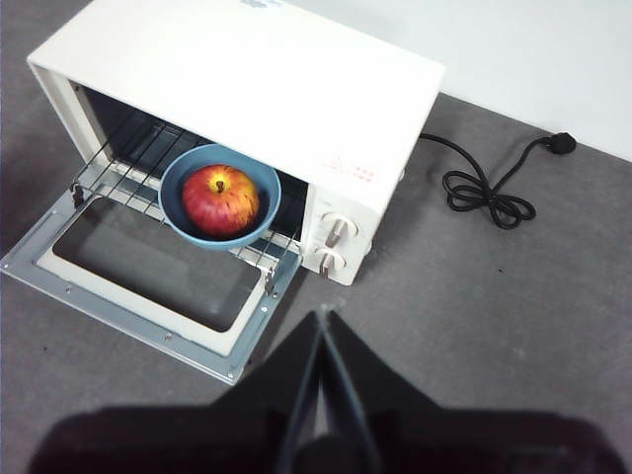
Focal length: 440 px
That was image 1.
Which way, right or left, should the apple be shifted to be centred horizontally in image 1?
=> right
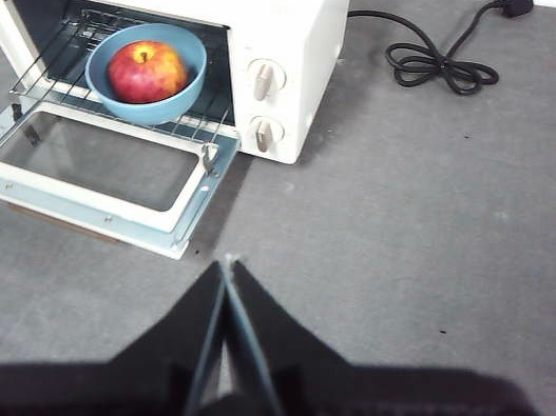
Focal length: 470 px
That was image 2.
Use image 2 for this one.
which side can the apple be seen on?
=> left
